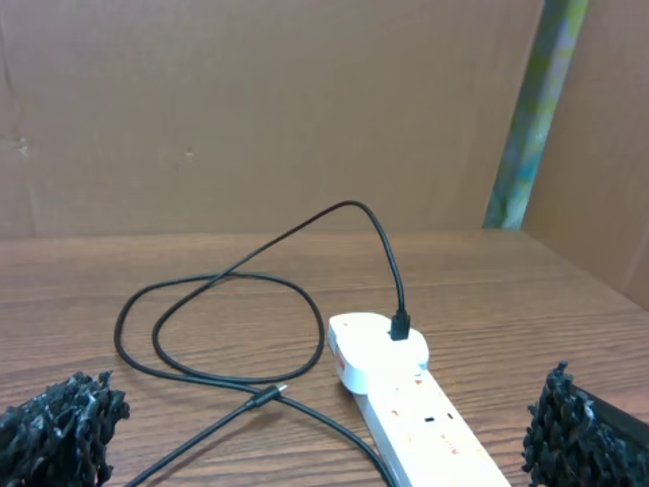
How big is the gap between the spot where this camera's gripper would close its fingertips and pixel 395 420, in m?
0.23

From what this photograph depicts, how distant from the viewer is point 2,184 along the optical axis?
1.733 feet

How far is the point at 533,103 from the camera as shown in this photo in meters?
0.65

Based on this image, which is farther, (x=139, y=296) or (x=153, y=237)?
(x=153, y=237)

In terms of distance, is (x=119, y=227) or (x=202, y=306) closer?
(x=202, y=306)

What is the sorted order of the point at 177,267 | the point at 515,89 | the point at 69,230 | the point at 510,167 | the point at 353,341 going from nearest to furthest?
the point at 353,341 < the point at 177,267 < the point at 69,230 < the point at 515,89 < the point at 510,167

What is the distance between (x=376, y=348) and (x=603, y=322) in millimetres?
320

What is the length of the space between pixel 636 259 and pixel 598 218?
2.93 inches

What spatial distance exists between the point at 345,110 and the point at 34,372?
1.485ft

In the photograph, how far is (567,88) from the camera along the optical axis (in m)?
0.63

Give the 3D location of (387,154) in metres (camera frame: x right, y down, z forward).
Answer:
(0.090, -0.127, 0.628)

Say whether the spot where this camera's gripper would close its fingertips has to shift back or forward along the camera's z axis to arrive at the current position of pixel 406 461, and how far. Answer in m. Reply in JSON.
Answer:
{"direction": "forward", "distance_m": 0.178}

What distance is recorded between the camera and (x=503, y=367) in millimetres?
403

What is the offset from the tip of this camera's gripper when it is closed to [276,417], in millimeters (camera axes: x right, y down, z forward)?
(-36, 95, 233)

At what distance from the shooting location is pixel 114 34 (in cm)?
49.3

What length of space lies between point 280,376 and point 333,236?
303 mm

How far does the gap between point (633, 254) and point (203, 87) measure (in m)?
0.57

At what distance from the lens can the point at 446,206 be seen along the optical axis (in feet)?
2.25

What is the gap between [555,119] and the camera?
650mm

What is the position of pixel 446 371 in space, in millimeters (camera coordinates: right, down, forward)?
(110, 114, 392)

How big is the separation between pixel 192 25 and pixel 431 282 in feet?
1.37

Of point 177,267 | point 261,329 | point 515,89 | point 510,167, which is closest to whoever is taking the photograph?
point 261,329

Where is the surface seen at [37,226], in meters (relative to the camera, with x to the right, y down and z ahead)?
(-0.366, -0.022, 0.557)

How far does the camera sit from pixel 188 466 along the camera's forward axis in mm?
286

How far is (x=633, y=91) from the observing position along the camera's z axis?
0.53m

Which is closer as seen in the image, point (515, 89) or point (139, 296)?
point (139, 296)

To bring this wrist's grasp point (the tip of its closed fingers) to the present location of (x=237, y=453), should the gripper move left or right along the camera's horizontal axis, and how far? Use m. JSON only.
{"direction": "left", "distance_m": 0.059}
